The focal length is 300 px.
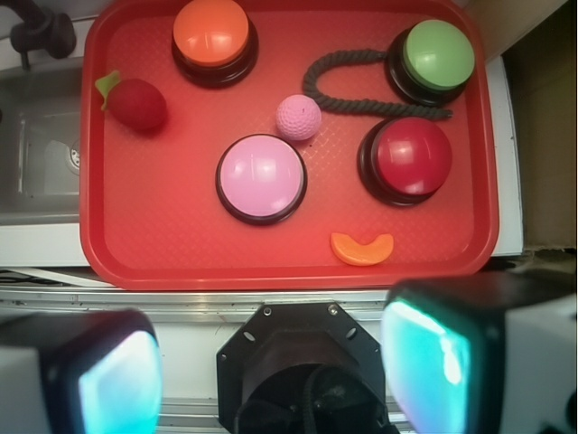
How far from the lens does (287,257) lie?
29.1 centimetres

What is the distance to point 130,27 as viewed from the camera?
30.2 cm

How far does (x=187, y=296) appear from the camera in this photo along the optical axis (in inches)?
11.19

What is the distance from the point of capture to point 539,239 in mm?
292

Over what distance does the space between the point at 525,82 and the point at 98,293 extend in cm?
50.6

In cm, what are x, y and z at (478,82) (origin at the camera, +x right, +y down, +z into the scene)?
(21.0, -14.3, 28.9)

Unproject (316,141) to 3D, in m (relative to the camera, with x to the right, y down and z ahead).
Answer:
(0.042, -0.079, 0.296)

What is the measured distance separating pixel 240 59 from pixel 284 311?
0.785 feet

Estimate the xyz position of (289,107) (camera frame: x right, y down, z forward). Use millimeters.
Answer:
(13, -101, 262)

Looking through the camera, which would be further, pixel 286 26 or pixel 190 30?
pixel 286 26

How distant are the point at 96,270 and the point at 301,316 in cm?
19.8

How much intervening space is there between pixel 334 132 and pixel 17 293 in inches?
14.32

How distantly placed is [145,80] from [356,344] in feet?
1.080

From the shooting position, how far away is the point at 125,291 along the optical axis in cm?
28.5

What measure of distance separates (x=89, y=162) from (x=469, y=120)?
1.266ft

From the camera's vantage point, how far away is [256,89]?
0.300 m

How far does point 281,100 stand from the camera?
299 millimetres

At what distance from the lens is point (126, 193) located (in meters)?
0.293

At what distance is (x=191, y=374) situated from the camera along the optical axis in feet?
0.924
